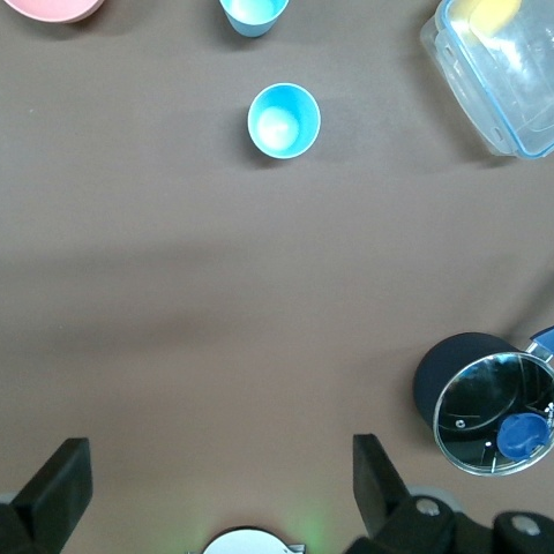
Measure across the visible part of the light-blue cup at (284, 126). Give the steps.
True size ≈ 8.1 cm
Endpoints: (284, 83), (284, 158)
Apparent size = 158 − 83 = 75 px
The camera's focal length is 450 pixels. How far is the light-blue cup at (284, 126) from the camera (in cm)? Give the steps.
Distance from the camera = focal length × true size ÷ apparent size = 450 × 8.1 ÷ 75 = 48.6 cm
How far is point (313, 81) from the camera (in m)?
0.54
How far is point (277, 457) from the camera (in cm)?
64.9
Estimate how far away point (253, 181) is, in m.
0.56
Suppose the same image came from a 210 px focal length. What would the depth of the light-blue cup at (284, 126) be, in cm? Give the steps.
Distance from the camera = focal length × true size ÷ apparent size = 210 × 8.1 ÷ 75 = 22.7 cm
